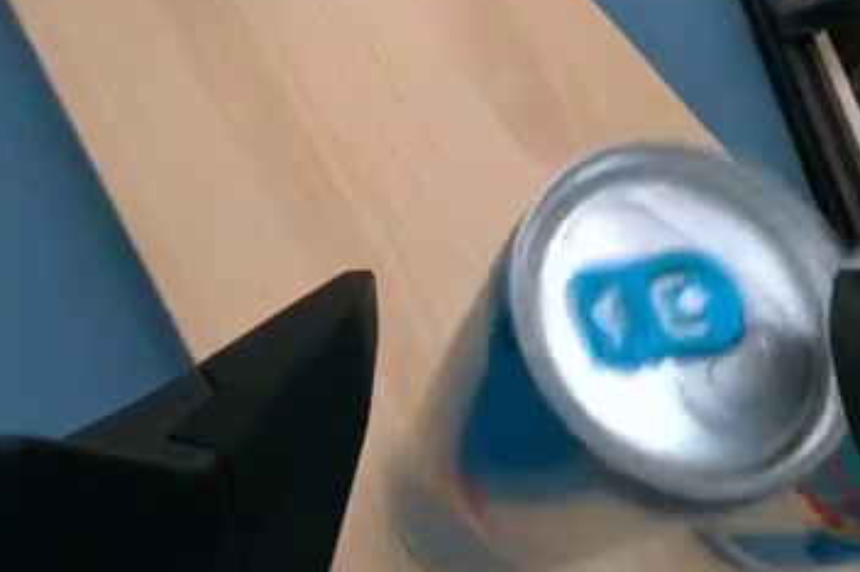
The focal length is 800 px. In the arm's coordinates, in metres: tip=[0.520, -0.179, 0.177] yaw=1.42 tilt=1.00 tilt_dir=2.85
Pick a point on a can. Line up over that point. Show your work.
Can: pixel (634, 407)
Spot straight below the gripper: (450, 546)
Error right in the image ≈ 0.001 m
Error up in the image ≈ -0.014 m, ignoring height (the point only appears above the landing spot because of the viewpoint)
Image right, in the arm's axes = (cos(yaw), sin(yaw)) = (cos(1.42), sin(1.42)) = (0.150, 0.989)
Image up, in the arm's axes = (-sin(yaw), cos(yaw)) = (-0.989, 0.150)
Move = error right × image right + error up × image up = 0.001 × (0.150, 0.989) + (-0.014) × (-0.989, 0.150) = (0.014, -0.001) m
Target = tip + move = (0.520, -0.179) + (0.014, -0.001) = (0.534, -0.180) m
Distance to move = √(0.014² + (-0.001)²) = 0.014 m
Lined up to begin with (within 0.02 m)? 0.014 < 0.02, so yes
